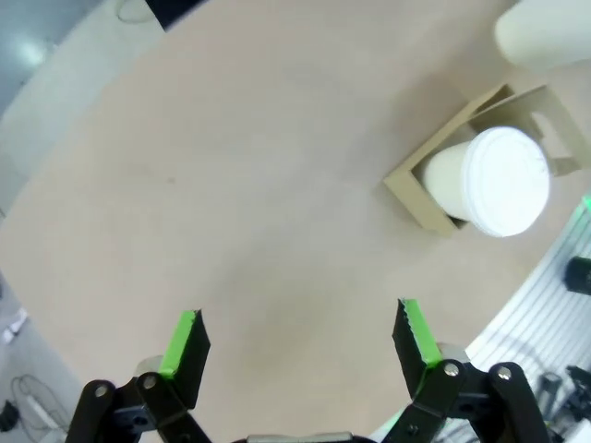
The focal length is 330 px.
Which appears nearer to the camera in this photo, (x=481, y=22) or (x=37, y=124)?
(x=481, y=22)

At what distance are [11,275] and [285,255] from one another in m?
0.44

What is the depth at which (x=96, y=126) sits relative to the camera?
0.39m

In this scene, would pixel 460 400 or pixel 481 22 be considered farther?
pixel 481 22

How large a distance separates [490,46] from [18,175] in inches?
76.03

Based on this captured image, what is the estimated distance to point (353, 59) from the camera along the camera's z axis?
0.40 metres

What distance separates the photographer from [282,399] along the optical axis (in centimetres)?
40.3

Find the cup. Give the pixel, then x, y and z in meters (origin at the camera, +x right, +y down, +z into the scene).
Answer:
(503,180), at (0.164, -0.036, 0.227)

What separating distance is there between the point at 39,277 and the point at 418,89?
0.60 meters

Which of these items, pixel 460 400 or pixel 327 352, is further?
pixel 327 352

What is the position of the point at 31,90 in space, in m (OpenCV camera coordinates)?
(-1.401, -0.721, 1.276)

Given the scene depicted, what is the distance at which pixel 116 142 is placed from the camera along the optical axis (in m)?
0.39

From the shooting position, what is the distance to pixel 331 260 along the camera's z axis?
40.2 cm

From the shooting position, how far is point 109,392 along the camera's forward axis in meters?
0.09

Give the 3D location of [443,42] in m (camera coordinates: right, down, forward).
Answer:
(0.214, -0.265, 0.400)

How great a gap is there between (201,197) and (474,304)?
0.39m

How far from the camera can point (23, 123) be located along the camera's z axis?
127.9 cm

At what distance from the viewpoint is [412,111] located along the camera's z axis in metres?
0.40
